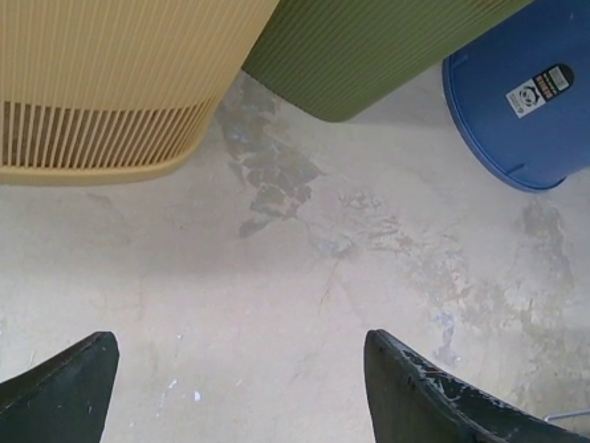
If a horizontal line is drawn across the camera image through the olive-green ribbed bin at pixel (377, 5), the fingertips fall below it.
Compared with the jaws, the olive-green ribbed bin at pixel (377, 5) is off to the right.
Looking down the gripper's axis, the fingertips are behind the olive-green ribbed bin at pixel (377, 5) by 306 millimeters.
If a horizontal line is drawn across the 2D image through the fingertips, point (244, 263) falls above it.
